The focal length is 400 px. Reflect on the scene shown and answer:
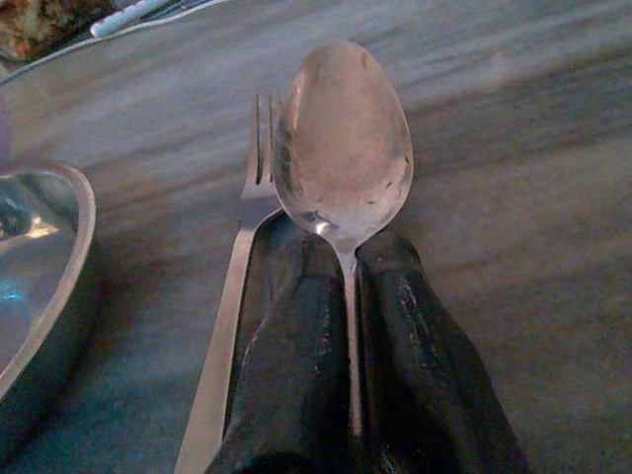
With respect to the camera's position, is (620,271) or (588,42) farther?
(588,42)

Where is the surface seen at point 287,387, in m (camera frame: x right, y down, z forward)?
(-0.004, 0.022, 0.057)

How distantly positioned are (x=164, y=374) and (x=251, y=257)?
3.7cm

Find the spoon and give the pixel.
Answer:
(343,137)

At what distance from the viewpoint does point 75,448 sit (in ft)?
0.314

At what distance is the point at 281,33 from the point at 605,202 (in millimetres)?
184

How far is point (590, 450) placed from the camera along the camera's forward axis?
0.225 feet

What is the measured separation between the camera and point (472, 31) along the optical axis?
158 millimetres

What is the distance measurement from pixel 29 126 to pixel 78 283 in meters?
0.218

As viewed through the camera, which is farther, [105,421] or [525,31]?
[525,31]

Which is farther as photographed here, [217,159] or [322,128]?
[217,159]

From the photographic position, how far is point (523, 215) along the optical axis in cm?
10.2

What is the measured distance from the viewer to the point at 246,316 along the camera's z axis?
10.3 centimetres

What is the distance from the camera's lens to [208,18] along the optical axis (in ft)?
0.933

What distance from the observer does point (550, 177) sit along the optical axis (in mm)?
107

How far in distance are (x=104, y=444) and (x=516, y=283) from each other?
10.3cm

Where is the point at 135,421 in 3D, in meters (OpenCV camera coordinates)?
(-0.043, 0.046, 0.096)

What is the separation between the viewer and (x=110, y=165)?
0.608 feet
